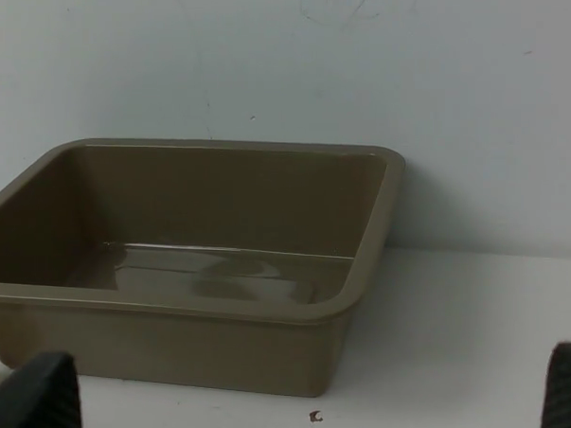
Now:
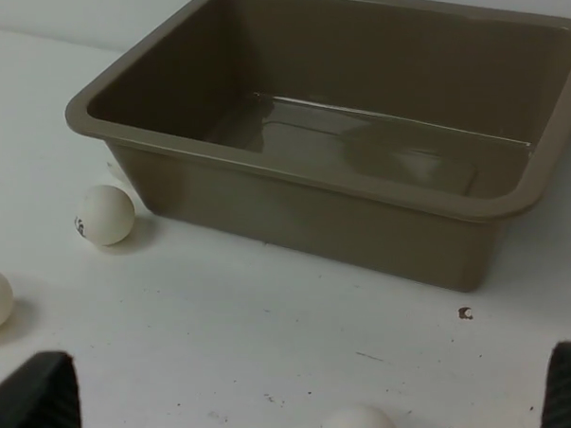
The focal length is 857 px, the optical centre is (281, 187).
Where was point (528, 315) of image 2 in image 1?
[372, 410]
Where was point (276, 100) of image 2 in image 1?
[128, 247]
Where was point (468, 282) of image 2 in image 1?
[315, 387]
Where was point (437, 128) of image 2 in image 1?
[277, 254]
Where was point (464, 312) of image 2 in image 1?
[314, 416]
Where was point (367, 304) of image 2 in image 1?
[226, 422]
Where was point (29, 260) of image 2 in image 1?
out of view
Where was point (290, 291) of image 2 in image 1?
[151, 421]
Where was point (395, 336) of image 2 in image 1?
out of view
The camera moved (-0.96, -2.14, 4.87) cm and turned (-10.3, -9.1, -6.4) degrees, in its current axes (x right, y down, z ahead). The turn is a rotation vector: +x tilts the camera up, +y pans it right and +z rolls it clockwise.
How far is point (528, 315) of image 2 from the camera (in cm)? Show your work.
Same point in image 1: (372, 410)
Lens distortion: small
Without the rotation = (372, 410) rotated by (10.3, 9.1, 6.4) degrees = (491, 271)
Disparity in y = 271 − 315 = -44 px
Pixels from centre = 271 − 187 = 84 px
Depth = (focal length × move down − pixels from centre × move ahead) / disparity = (857 × (-2.14) − 84 × 4.87) / (-44) = (-1833.98 − 409.08) / (-44) = -2243.06 / (-44) = 51.0 cm
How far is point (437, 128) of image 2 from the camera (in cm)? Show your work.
Same point in image 1: (277, 254)
Lens distortion: small
Without the rotation = (277, 254) rotated by (10.3, 9.1, 6.4) degrees = (416, 106)
Disparity in y = 106 − 128 = -22 px
Pixels from centre = 106 − 187 = -81 px
Depth = (focal length × move down − pixels from centre × move ahead) / disparity = (857 × (-2.14) − (-81) × 4.87) / (-22) = (-1833.98 − (-394.47)) / (-22) = -1439.51 / (-22) = 65.4 cm
